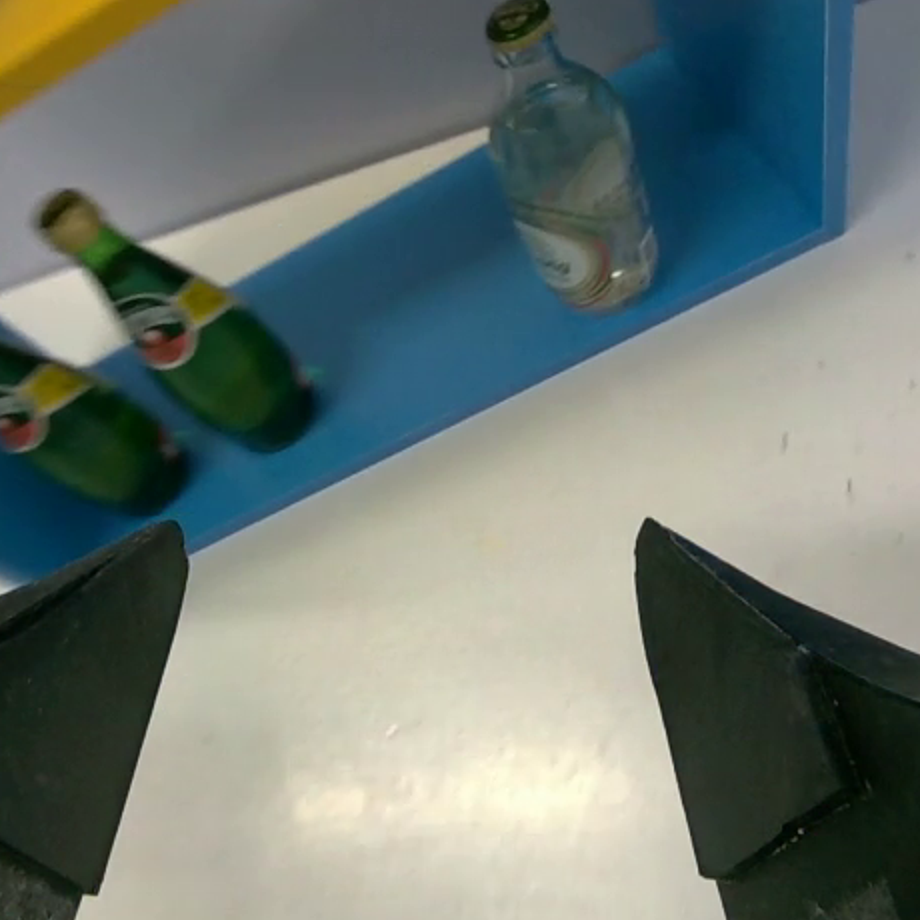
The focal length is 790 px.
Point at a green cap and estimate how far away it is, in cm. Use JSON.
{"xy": [519, 23], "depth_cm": 31.5}
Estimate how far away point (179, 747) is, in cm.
42.4
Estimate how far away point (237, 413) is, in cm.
44.6
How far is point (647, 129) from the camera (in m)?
0.493
